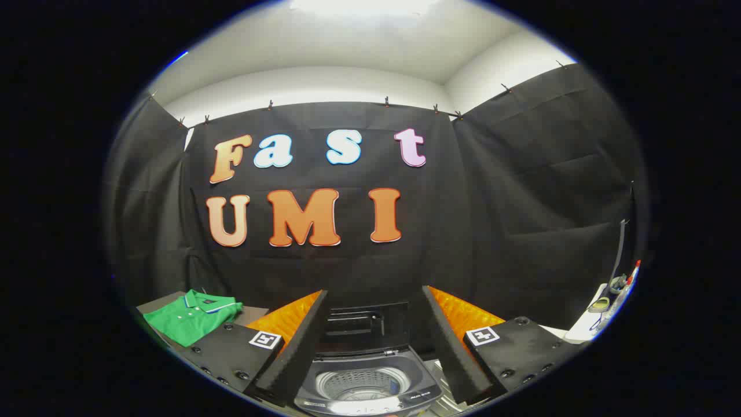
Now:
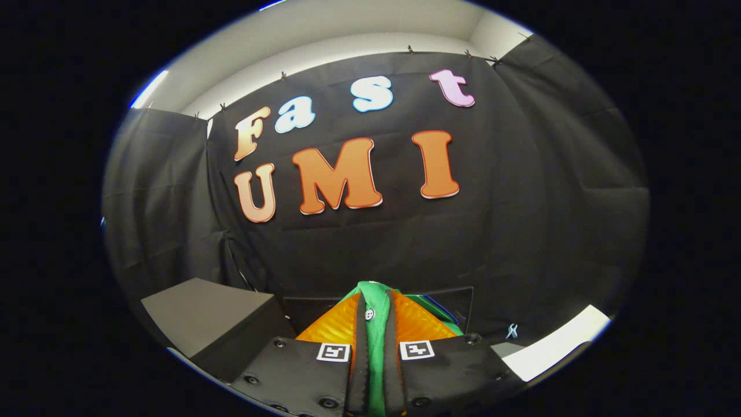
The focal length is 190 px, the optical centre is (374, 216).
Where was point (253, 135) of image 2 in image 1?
[232, 162]
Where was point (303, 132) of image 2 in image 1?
[279, 172]
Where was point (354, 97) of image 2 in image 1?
[328, 148]
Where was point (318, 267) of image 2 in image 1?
[280, 292]
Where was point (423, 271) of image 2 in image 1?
[370, 297]
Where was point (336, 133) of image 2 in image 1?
[309, 179]
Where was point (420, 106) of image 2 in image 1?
[380, 164]
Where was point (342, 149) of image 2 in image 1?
[312, 195]
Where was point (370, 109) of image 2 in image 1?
[339, 162]
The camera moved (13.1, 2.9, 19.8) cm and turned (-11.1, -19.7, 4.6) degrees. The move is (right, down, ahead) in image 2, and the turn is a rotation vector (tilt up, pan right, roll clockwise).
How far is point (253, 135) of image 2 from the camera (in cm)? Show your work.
Same point in image 1: (232, 162)
Lens distortion: too large to triangulate
Estimated depth ≈ 84.9 cm
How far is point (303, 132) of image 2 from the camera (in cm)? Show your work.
Same point in image 1: (279, 172)
Lens distortion: too large to triangulate
Estimated depth ≈ 79.5 cm
